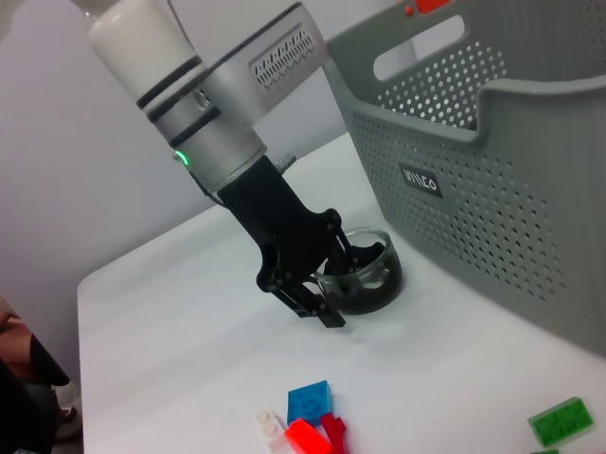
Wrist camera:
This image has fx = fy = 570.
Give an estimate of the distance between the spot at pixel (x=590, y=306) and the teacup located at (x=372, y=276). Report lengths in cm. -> around 17.6 centimeters
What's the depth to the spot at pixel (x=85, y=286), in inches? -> around 31.0 inches
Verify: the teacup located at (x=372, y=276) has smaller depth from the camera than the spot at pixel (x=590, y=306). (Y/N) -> N
